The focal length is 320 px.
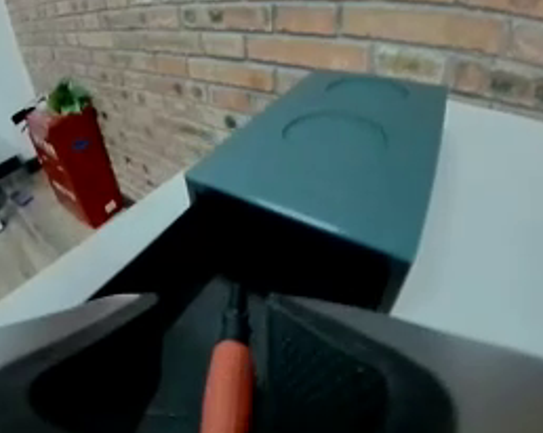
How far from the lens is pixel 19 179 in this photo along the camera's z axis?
60.21 inches

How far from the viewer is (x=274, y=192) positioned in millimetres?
186

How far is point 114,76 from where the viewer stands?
829mm

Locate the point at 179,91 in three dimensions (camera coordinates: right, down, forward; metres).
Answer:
(-0.221, -0.303, 0.708)

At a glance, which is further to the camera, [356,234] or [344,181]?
[344,181]

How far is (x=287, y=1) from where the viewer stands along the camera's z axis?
0.440 metres

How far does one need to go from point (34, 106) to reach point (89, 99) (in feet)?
0.897

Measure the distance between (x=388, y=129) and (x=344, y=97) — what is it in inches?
2.58

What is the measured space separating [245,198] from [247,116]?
1.655 feet

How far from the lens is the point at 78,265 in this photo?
0.225m

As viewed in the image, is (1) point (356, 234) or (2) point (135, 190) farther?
(2) point (135, 190)

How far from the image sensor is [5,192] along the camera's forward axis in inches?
56.72

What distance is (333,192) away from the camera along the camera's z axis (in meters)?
0.186

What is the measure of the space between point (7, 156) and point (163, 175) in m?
1.329

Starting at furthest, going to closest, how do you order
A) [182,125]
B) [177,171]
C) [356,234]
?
1. [177,171]
2. [182,125]
3. [356,234]

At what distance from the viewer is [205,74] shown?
2.076ft

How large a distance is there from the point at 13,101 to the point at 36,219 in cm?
73.3

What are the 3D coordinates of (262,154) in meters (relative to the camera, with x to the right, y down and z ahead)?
(-0.006, -0.042, 0.216)

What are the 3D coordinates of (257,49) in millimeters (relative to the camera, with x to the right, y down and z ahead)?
(-18, -304, 527)

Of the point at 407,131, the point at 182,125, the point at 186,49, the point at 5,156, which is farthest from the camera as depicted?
the point at 5,156

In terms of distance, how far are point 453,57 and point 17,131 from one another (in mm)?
2061

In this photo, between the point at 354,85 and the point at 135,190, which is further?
the point at 135,190

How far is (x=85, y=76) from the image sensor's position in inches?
36.63
